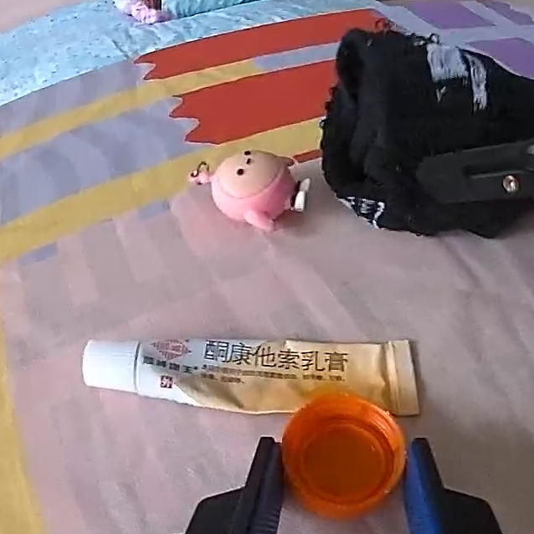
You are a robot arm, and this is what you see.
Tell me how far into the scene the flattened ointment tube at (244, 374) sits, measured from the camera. 14.3 cm
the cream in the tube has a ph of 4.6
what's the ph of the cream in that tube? the cream has a ph of 4.6.
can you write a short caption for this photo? a gripper works over a patterned bedsheet scattered with a few small items, including a pink figurine and a tube of cream.
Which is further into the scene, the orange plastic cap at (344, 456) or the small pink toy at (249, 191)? the small pink toy
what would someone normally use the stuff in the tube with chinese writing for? it's a medicated cream that's normally rubbed on the skin to treat skin problems.
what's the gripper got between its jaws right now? an orange plastic cap
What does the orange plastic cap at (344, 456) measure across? 3.1 cm
